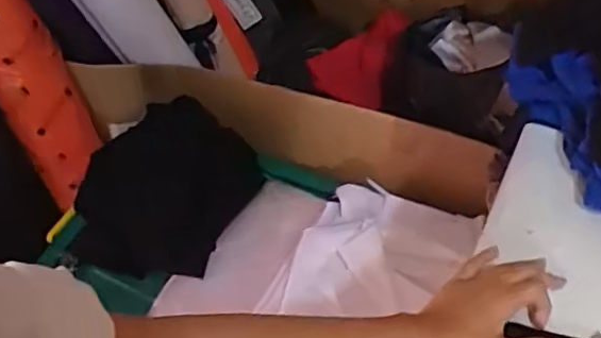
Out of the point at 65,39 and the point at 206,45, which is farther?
the point at 206,45

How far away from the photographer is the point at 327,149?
111.1cm

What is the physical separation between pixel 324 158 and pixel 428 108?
205 millimetres

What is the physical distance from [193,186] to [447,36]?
1.766 feet

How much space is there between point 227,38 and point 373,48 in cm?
32.6

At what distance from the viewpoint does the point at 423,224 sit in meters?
0.958

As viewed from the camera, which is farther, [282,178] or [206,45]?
[206,45]

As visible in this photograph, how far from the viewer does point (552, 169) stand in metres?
0.594

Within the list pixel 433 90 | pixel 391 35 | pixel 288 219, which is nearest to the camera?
pixel 288 219

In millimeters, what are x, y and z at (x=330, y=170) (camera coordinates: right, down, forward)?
(55, 3, 1135)

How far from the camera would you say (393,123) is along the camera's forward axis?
39.38 inches

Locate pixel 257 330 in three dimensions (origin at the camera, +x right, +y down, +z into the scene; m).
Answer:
(-0.029, 0.109, 0.415)

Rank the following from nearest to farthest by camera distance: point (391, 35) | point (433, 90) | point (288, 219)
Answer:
point (288, 219)
point (433, 90)
point (391, 35)

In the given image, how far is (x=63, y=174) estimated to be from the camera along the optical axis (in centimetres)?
121.4

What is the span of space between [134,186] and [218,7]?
49.8 cm

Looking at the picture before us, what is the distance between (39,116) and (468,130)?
775 mm

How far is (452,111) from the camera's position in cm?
104.4

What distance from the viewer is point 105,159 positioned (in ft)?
3.387

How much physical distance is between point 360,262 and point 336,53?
1.711ft

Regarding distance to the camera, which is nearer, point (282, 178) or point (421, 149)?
point (421, 149)

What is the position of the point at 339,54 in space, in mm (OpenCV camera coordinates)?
(81, -237, 1271)

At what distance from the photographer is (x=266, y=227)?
97.9cm

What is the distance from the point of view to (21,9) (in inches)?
40.73
